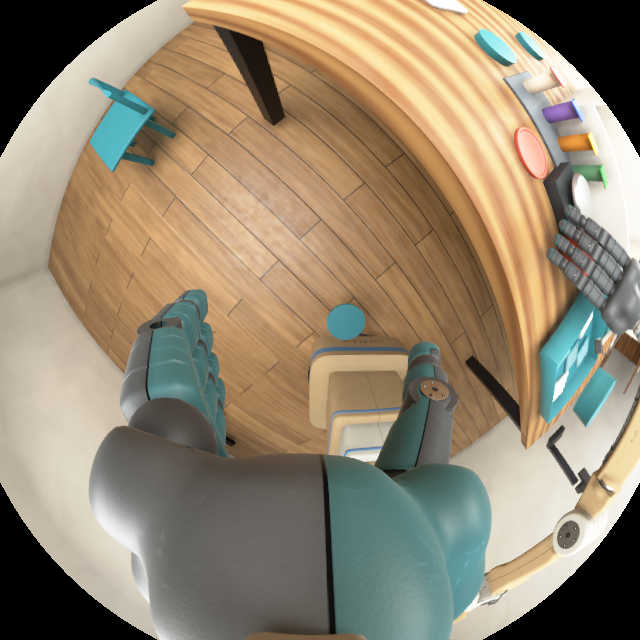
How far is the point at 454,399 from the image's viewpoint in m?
0.10

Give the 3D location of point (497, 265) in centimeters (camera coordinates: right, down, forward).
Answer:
(27.8, -8.5, 25.1)

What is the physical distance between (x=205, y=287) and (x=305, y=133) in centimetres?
87.1

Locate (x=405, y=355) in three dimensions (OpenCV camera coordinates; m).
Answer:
(0.386, 0.160, 0.917)

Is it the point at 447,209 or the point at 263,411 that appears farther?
the point at 263,411

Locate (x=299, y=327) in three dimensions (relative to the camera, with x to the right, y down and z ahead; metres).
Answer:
(-0.102, 0.037, 1.068)

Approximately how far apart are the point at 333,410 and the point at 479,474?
6.833 ft

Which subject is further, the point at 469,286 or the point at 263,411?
the point at 263,411

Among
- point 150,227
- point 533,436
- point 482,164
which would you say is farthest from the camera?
point 150,227

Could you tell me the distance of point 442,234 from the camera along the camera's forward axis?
0.88 metres

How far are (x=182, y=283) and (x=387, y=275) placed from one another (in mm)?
1031

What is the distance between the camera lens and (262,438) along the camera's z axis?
1441 mm

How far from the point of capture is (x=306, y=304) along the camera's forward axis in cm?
102.0

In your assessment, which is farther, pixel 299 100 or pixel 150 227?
pixel 150 227

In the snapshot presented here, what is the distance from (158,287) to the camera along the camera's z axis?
3.134 ft

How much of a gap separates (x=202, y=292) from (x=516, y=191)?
42.7cm

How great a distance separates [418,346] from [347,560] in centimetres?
17.0

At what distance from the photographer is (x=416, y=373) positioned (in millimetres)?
130

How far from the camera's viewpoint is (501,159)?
0.559ft

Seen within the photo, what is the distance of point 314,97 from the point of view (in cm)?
60.9

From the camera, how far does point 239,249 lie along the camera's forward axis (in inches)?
35.61

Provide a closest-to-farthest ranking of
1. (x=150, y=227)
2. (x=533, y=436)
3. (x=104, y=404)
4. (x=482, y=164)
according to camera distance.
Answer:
(x=482, y=164) → (x=533, y=436) → (x=150, y=227) → (x=104, y=404)

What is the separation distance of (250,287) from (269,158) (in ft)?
2.00
